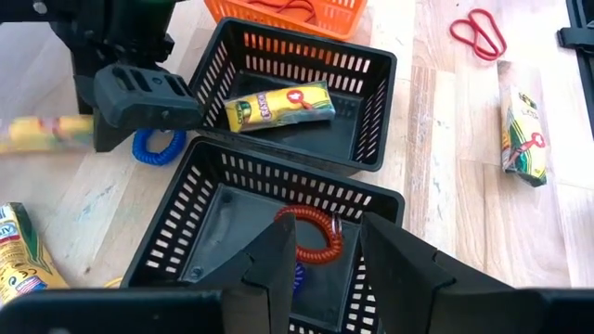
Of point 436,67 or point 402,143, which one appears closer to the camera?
point 402,143

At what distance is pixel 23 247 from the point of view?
0.211m

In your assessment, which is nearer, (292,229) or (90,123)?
(292,229)

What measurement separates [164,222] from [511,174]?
0.299 meters

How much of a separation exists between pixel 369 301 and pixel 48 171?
28.2 cm

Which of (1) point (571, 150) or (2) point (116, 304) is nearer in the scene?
(2) point (116, 304)

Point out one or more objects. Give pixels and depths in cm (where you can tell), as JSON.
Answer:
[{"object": "red coiled band", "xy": [308, 234]}, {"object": "blue coil", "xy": [156, 146], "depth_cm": 26.9}]

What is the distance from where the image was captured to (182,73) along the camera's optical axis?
301 millimetres

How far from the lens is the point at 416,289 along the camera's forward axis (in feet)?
0.215

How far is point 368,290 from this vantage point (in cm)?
20.4

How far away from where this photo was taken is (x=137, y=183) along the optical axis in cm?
25.6

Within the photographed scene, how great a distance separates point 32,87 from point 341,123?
0.977 feet

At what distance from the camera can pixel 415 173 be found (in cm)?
27.2

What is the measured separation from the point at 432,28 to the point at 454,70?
62mm

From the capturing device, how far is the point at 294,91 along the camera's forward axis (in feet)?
0.865

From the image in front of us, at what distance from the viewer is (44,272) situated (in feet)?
0.678

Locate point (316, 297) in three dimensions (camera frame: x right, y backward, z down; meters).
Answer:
(0.013, -0.225, 0.095)

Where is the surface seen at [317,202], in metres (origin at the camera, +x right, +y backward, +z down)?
(0.015, -0.240, 0.026)
